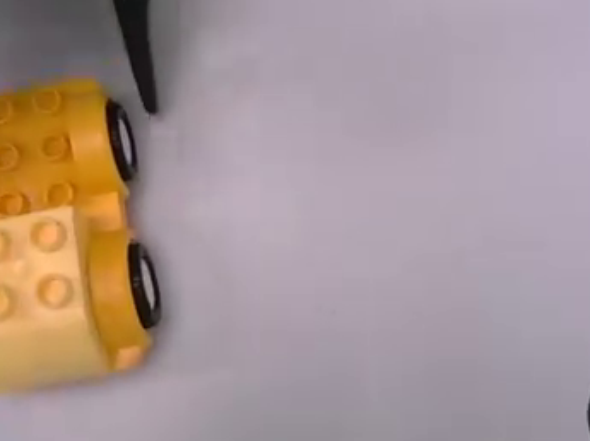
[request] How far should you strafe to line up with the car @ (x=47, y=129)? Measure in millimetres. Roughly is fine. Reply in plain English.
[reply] It comes to 67 millimetres left.
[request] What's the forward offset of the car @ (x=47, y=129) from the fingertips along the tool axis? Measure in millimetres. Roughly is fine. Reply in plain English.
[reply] About 116 millimetres.
